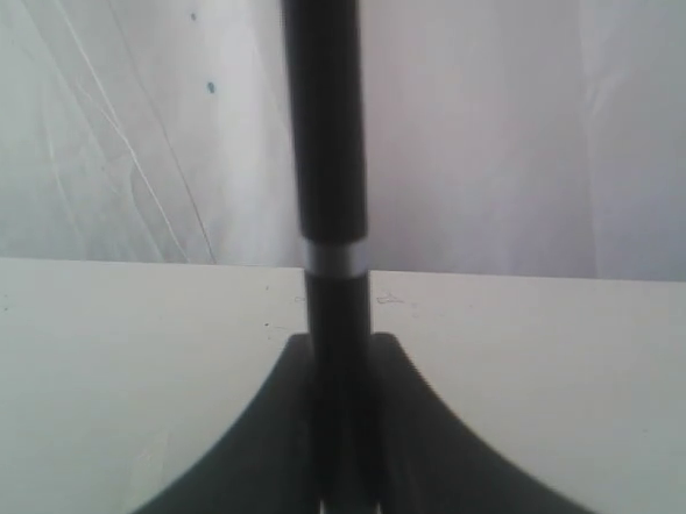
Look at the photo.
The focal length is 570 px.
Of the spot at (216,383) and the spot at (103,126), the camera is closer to the spot at (216,383).
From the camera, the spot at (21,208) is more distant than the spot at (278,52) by 29.8 cm.
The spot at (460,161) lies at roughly 48.8 cm from the camera.
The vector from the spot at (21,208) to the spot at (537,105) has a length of 68.2 cm.
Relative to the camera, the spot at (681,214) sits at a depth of 45.1 cm.
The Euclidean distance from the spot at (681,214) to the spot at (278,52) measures 34.8 cm.
